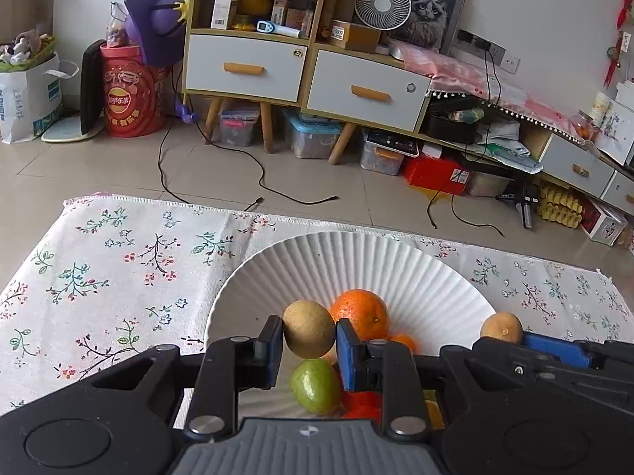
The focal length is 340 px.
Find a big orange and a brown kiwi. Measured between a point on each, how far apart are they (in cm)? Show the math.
Big orange: at (361, 314), depth ≈ 21.1 cm
Brown kiwi: at (308, 335), depth ≈ 14.6 cm
Difference in the image plane ≈ 3.4 cm
Depth difference = 21.1 - 14.6 = 6.5 cm
Straight-line distance = √(difference in the image plane² + depth difference²) = √(3.4² + 6.5²) = 7.3 cm
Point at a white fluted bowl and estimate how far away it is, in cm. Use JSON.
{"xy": [355, 264], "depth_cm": 26.7}
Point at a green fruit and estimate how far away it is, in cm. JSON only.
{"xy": [316, 385], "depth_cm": 17.4}
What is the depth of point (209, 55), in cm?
87.9
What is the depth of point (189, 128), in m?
1.164
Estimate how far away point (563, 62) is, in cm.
102.0
